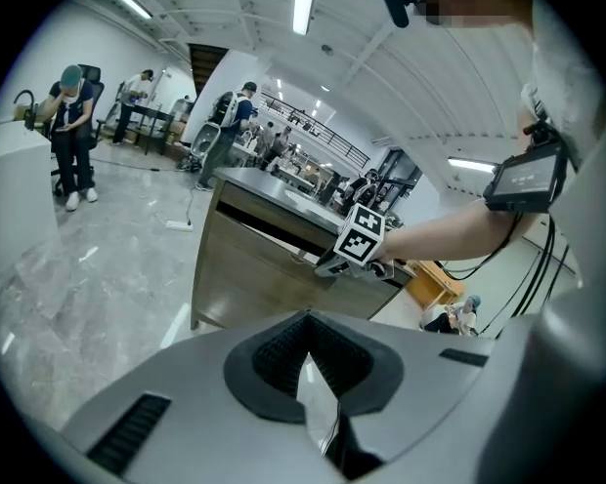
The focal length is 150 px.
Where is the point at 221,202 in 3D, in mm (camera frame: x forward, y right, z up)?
(339, -206, 99)

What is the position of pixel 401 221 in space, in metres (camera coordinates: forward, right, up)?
(4.259, 3.196, 0.672)

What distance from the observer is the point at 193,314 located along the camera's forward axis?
53.1 centimetres

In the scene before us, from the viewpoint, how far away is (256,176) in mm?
496

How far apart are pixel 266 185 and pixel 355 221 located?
1.012ft

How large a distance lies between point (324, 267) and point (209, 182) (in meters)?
2.530

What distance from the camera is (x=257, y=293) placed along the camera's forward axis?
493 mm

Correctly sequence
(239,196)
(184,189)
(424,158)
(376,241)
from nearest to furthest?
(376,241) → (239,196) → (184,189) → (424,158)

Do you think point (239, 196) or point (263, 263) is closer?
point (239, 196)

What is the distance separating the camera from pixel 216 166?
1.955 m

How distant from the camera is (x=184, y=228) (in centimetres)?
109.1

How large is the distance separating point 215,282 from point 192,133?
377.8 cm

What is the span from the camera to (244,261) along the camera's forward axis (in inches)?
16.71

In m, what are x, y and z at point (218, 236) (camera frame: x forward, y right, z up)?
(0.378, -0.233, 0.014)

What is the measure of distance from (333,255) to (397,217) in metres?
4.758

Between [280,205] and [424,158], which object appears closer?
[280,205]

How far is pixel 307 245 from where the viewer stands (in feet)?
1.399

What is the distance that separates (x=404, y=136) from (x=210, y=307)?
4.121 meters

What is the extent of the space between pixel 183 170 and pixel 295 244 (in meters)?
2.947

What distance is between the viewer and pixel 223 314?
1.776ft

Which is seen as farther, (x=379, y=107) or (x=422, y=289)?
(x=422, y=289)

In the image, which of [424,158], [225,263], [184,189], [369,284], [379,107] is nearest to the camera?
[225,263]

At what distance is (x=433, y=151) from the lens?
87.29 inches
